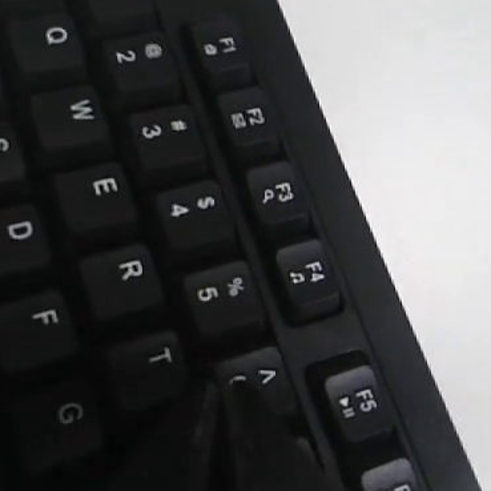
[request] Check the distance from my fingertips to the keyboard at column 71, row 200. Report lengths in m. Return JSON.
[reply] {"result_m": 0.060}
